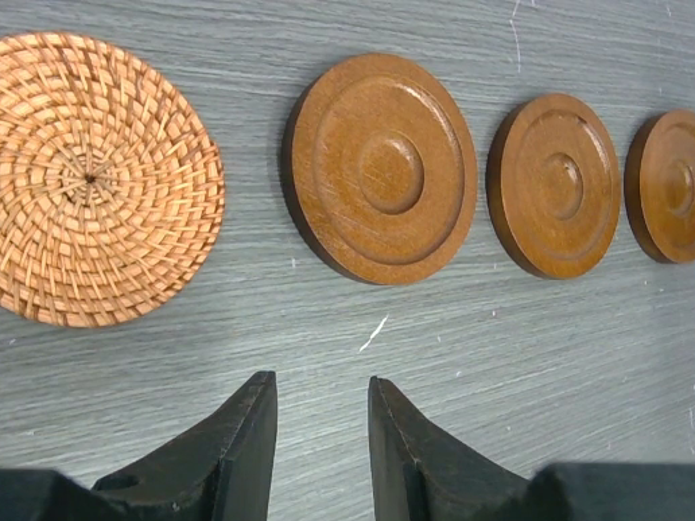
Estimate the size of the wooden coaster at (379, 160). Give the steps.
Actual size ≈ 10.7 cm
Opposite edges: (379, 54), (379, 283)
Size in pixels = 283 − 54 = 229 px
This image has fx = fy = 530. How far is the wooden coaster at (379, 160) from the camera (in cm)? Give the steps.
Distance = focal length × actual size ÷ size in pixels = 530 × 10.7 ÷ 229 = 24.8 cm
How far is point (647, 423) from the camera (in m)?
0.39
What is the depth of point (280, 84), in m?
0.23
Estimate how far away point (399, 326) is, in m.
0.27
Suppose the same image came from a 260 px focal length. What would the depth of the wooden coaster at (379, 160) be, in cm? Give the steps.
Distance = focal length × actual size ÷ size in pixels = 260 × 10.7 ÷ 229 = 12.1 cm
